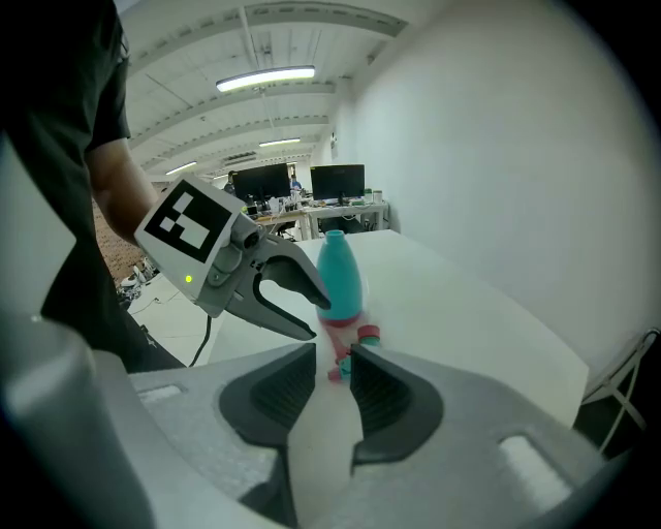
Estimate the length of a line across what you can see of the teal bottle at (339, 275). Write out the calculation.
Real size ≈ 14.1 cm
Endpoints: (339, 230), (339, 327)
Size in the image = 327 − 230 = 97 px
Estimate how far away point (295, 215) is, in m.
1.43
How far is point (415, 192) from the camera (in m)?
1.26
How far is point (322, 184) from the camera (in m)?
1.50
